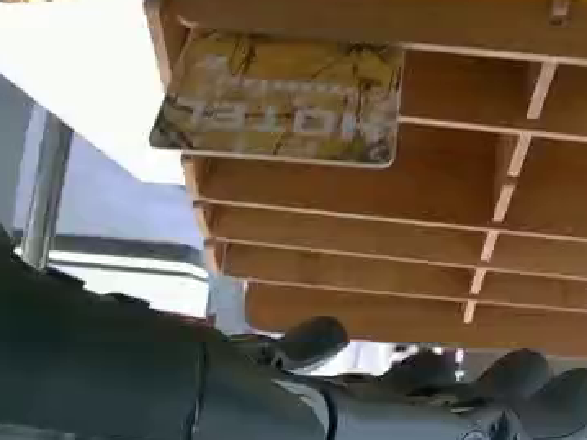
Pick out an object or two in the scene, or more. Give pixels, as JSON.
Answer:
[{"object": "card", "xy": [282, 102]}]

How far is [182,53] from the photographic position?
0.598ft

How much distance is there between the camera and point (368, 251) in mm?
265

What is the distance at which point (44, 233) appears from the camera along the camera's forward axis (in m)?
2.083

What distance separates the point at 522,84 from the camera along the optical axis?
7.91 inches

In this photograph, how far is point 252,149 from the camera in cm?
16.5

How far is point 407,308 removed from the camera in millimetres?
315

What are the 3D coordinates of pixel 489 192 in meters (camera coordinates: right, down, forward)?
(0.070, -0.010, 0.247)

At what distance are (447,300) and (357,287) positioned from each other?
1.94 inches

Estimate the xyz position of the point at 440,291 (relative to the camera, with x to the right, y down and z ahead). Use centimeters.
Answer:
(6.1, 3.0, 28.9)

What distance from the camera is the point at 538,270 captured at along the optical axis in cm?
26.4

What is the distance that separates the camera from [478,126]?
19.6cm
